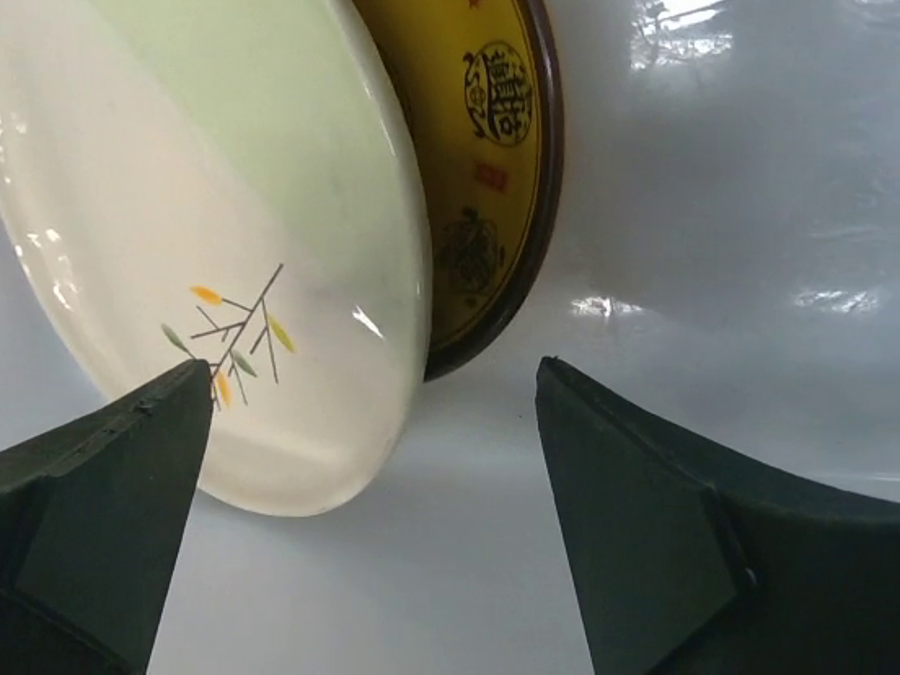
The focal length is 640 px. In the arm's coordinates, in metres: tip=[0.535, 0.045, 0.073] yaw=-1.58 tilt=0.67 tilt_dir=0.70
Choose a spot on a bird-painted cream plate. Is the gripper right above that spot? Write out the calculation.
Bird-painted cream plate: at (199, 154)
Going straight down, the gripper lands at: (400, 348)
Gap right in the image ≈ -0.067 m
Gap up in the image ≈ 0.042 m
Image right, in the arm's axes = (cos(yaw), sin(yaw)) = (cos(-1.58), sin(-1.58)) = (-0.009, -1.000)
Image up, in the arm's axes = (-sin(yaw), cos(yaw)) = (1.000, -0.009)
Move = gap right × image right + gap up × image up = -0.067 × (-0.009, -1.000) + 0.042 × (1.000, -0.009) = (0.043, 0.067) m
New position = tip + move = (0.535, 0.045) + (0.043, 0.067) = (0.578, 0.112) m
Distance to move = √(0.043² + 0.067²) = 0.080 m
Lined up (within 0.02 m)? 0.080 ≥ 0.02, so no
